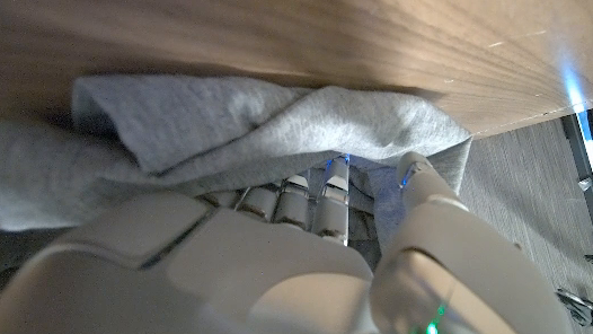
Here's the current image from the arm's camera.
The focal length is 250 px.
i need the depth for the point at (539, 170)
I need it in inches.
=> The depth is 55.9 inches.
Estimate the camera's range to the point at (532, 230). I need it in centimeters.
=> Its depth is about 146.4 centimeters.
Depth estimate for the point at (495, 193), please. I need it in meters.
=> The point at (495, 193) sits about 1.603 meters away.
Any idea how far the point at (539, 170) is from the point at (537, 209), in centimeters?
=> Just about 22.0 centimeters.
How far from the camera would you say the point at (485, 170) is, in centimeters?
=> It's about 164.2 centimeters away.
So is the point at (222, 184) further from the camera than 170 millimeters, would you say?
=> no
